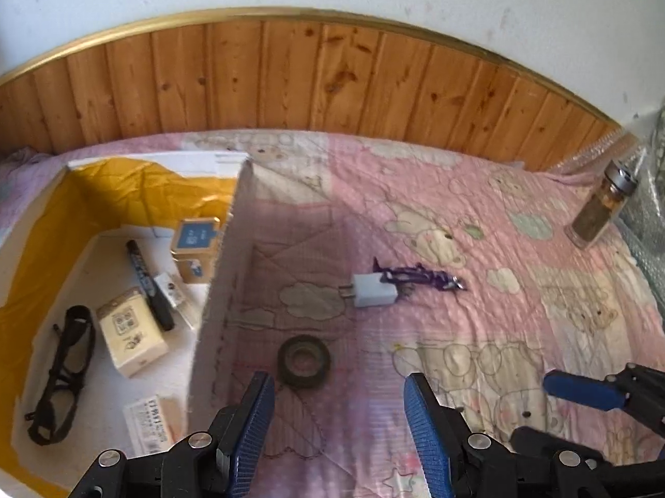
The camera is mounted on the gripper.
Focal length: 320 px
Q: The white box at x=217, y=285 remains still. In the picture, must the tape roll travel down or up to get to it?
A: up
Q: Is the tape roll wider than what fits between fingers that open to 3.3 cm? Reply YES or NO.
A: YES.
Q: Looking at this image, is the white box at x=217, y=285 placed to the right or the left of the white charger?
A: left
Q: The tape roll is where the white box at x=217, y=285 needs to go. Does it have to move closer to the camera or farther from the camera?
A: farther
